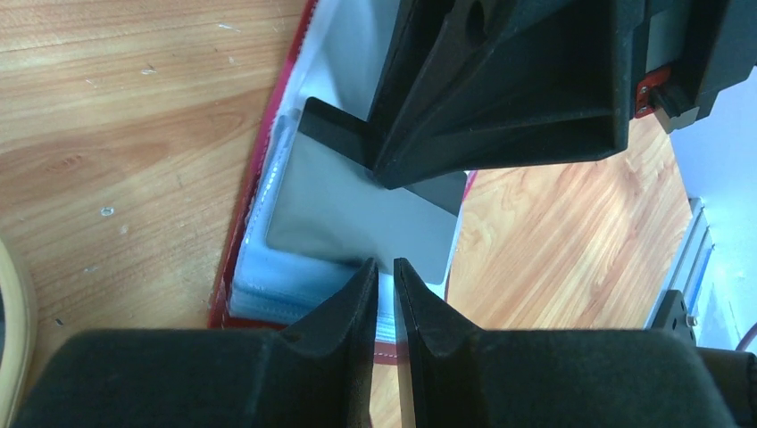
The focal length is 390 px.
Which way is the oval tan tray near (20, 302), left or right of the gripper jaws? Answer in a sentence.
From the hand's current position, the oval tan tray is to the left.
what is distance of the oval tan tray to the camera
Answer in a sentence.
From the lens, the oval tan tray is about 9.3cm away.
